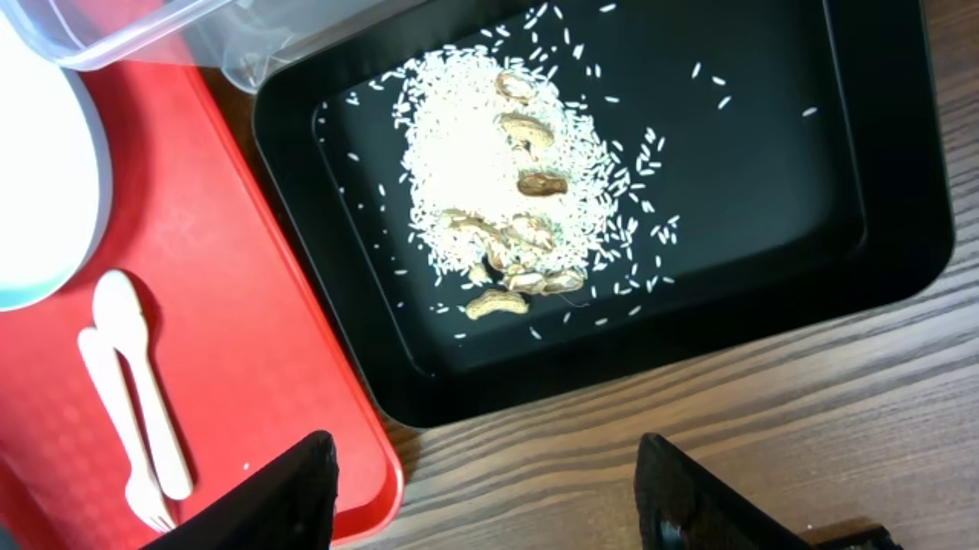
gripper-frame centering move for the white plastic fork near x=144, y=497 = Left: 23 centimetres and down: 21 centimetres
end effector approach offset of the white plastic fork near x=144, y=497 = 17 centimetres
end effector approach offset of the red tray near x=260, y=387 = 18 centimetres
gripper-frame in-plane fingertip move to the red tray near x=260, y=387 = Left: 14 centimetres and down: 12 centimetres
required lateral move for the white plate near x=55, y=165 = Left
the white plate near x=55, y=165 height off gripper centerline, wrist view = Up: 1 centimetre
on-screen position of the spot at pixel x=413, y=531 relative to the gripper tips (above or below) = Below
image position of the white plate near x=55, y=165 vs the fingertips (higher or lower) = Higher
